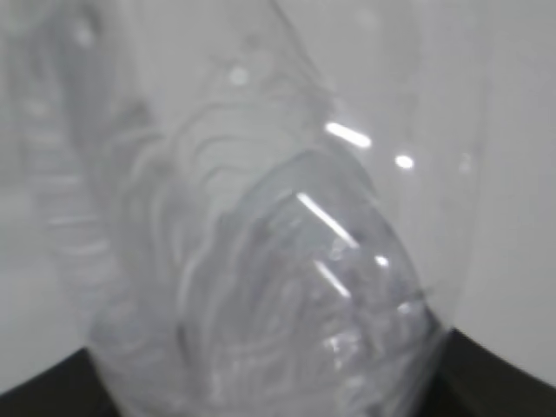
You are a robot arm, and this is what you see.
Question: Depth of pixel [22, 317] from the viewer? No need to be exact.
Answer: Pixel [22, 317] sits about 22 centimeters away.

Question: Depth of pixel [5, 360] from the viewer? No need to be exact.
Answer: Pixel [5, 360] sits about 21 centimeters away.

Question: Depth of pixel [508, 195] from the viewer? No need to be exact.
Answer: Pixel [508, 195] sits about 39 centimeters away.

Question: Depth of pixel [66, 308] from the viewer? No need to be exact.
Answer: Pixel [66, 308] sits about 24 centimeters away.

